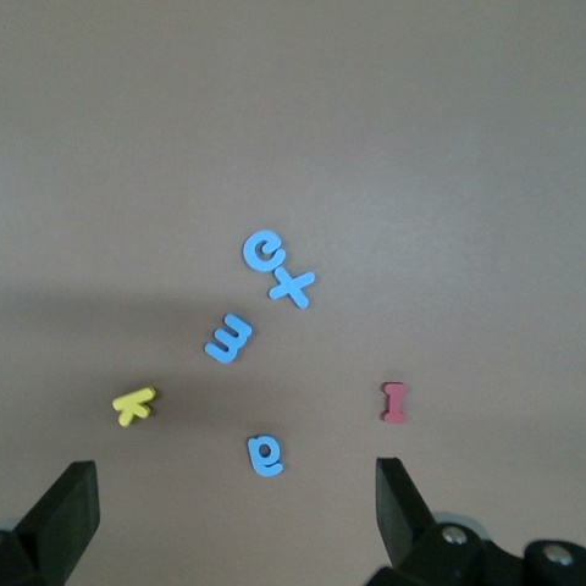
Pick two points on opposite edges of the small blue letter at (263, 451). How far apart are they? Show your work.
Actual size ≈ 3.3 cm
Edge pixels: (261, 436), (268, 476)
Apparent size = sqrt((268 - 261)^2 + (476 - 436)^2) = 41 px
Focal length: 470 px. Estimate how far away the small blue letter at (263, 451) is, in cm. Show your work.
Distance from the camera = focal length * actual size / apparent size = 470 * 3.3 / 41 = 37.8 cm
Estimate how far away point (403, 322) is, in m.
0.38
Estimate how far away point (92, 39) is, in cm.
36.9
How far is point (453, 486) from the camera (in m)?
0.38
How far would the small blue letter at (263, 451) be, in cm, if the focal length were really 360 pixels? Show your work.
Distance from the camera = focal length * actual size / apparent size = 360 * 3.3 / 41 = 29.0 cm
